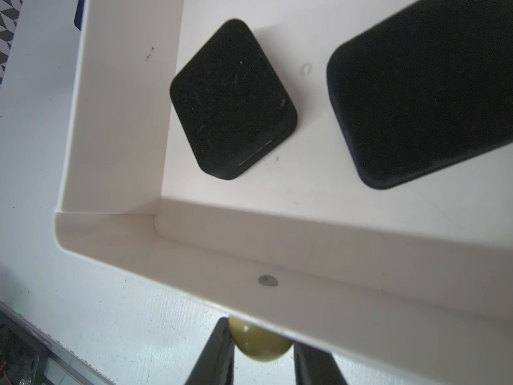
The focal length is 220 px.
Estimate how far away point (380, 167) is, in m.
0.09
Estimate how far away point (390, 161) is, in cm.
8.6
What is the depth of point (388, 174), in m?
0.09
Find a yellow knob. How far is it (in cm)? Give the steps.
Location: (259, 343)
Opposite edges: (230, 332), (283, 354)
Size in pixels = √((283 − 230)² + (354 − 332)²) = 57 px
True size ≈ 2.0 cm
Distance from the camera = focal length × true size / size in pixels = 220 × 2.0 / 57 = 7.7 cm
